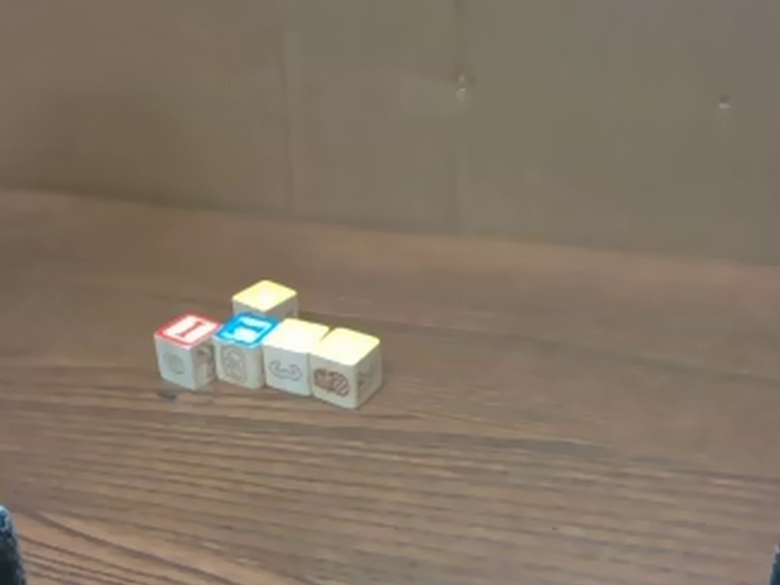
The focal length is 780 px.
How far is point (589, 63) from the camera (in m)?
0.562
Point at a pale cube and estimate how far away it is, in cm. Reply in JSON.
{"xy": [346, 356], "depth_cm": 42.5}
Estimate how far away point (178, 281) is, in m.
0.584
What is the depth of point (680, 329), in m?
0.498
